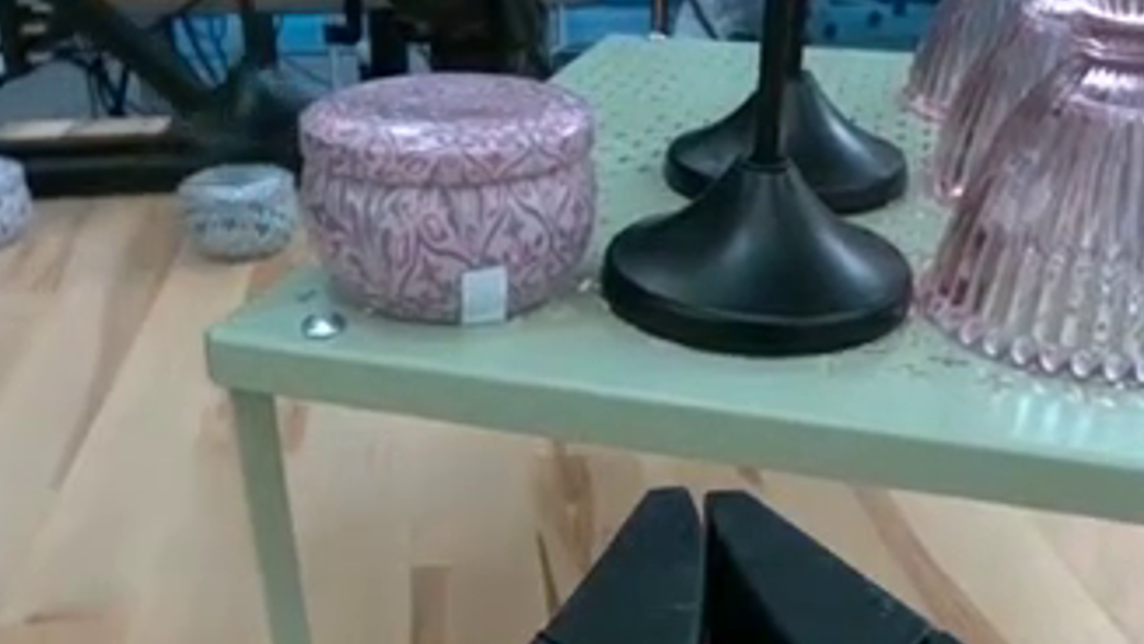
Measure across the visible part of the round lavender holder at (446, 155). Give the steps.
Real size ≈ 5.9 cm
Edge pixels: (302, 199), (592, 199)
Apparent size = 592 − 302 = 290 px
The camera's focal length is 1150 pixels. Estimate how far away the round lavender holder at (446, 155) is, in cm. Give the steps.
Distance from the camera = focal length × real size / apparent size = 1150 × 5.9 / 290 = 23.4 cm
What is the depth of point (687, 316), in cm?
22.9
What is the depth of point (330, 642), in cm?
35.3
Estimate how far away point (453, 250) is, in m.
0.224
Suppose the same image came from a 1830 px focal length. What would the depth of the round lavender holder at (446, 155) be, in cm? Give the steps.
Distance from the camera = focal length × real size / apparent size = 1830 × 5.9 / 290 = 37.2 cm
